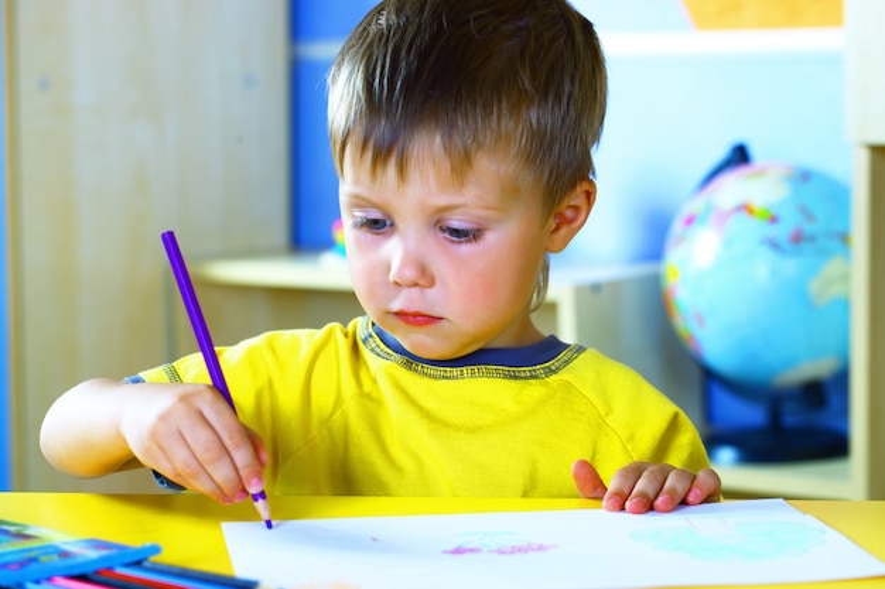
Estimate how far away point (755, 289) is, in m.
2.202
